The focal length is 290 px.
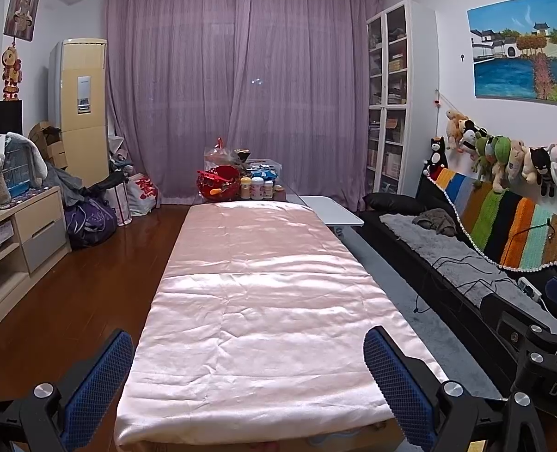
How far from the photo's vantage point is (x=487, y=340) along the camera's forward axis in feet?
2.67

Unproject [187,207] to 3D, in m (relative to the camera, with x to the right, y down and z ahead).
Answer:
(-0.858, -0.184, 2.605)

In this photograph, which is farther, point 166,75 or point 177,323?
point 166,75

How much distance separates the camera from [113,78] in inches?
81.70

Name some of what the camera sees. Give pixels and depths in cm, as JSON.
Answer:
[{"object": "red basket", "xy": [216, 187], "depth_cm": 131.3}, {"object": "pink satin cloth", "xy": [263, 304], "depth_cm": 57.7}]

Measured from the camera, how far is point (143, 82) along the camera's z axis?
2179 millimetres

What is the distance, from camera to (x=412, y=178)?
211.2cm

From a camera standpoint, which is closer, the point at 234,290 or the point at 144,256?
the point at 234,290

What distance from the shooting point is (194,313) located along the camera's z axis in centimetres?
52.9

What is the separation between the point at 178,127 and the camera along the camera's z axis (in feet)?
7.87

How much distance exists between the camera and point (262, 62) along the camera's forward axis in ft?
7.52

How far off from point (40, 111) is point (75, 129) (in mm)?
504

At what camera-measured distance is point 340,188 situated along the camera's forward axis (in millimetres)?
2788

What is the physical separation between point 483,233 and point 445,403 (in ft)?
5.88

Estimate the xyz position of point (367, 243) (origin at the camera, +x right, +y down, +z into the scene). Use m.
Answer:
(0.632, 0.115, 1.946)

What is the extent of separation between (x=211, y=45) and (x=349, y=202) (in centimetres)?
202.3

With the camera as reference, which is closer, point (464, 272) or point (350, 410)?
point (350, 410)

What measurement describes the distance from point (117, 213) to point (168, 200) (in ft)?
2.12
